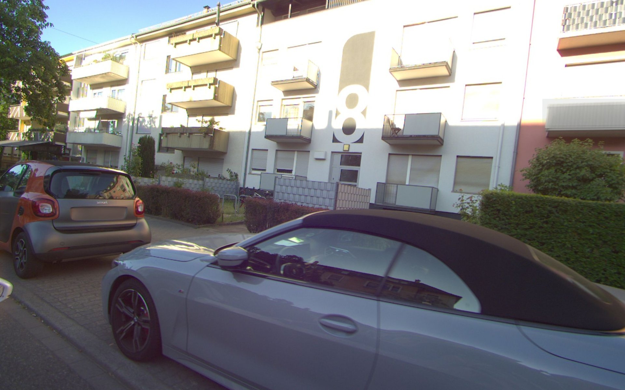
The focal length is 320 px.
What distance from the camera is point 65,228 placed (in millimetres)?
4330

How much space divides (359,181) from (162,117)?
1651 cm

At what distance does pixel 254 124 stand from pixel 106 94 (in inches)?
697

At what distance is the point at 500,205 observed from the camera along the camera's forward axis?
531 cm

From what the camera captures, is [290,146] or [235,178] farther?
[235,178]

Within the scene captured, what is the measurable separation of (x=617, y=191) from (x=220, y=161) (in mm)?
18367

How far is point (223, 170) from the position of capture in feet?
65.5

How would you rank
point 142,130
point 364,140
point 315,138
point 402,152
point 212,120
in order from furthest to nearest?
point 142,130 → point 212,120 → point 315,138 → point 364,140 → point 402,152

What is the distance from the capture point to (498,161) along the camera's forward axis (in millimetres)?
12017

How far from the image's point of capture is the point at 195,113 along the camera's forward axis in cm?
2158

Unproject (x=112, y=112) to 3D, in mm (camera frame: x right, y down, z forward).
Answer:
(-16423, -7158, 26231)

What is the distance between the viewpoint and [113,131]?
27.1 meters

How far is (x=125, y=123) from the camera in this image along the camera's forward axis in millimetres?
26045

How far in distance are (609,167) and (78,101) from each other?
114ft

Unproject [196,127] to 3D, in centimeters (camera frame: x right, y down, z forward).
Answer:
(-699, -435, 1904)

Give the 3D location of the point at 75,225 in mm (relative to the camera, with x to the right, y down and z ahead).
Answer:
(-3316, 284, 4463)

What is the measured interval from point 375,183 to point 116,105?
22.5 meters

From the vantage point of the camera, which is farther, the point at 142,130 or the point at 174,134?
the point at 142,130

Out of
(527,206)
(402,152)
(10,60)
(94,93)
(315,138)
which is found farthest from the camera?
(94,93)

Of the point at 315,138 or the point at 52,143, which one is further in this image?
the point at 52,143

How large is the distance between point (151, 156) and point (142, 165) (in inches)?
25.9

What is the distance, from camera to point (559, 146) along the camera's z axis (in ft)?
29.9

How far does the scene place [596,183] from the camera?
26.7ft
